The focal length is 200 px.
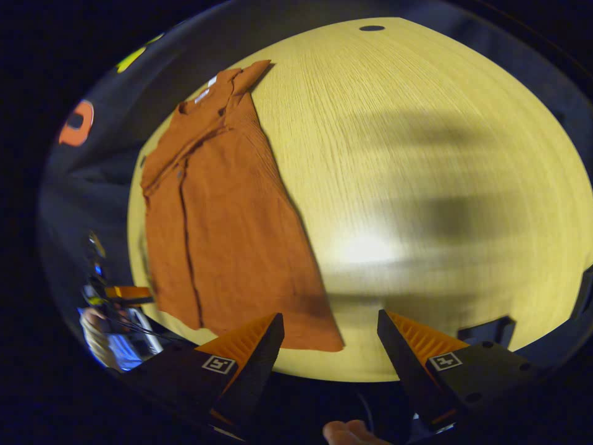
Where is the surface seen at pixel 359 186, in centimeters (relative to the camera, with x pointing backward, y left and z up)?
(-16.7, -5.5, 3.7)

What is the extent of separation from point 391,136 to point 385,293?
163 mm

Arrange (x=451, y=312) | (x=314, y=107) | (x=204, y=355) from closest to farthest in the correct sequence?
(x=204, y=355) → (x=451, y=312) → (x=314, y=107)

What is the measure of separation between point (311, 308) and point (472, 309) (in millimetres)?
150

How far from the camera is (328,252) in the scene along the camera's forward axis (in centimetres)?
17.5

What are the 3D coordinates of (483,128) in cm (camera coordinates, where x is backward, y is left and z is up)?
(-10.3, -17.1, 10.8)

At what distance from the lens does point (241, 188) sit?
0.750 ft

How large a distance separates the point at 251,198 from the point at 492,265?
249mm

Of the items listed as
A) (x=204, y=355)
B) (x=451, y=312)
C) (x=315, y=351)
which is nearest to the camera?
(x=204, y=355)

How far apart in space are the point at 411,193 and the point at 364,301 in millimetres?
114

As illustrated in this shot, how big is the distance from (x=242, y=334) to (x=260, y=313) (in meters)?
0.10

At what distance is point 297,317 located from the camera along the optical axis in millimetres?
178

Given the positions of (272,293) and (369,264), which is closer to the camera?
(369,264)

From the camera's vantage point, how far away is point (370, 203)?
0.16 m

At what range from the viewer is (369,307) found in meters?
0.15

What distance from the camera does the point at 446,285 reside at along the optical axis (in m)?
0.12

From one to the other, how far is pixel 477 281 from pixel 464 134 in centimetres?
15.1

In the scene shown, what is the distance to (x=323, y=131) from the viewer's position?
19.3cm

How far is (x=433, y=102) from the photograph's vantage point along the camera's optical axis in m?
0.13

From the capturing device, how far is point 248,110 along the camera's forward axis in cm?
25.3

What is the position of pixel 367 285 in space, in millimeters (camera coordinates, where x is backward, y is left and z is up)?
(-153, -59, -62)

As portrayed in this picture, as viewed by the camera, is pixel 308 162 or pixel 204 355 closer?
pixel 204 355

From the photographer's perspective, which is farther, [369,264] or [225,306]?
[225,306]
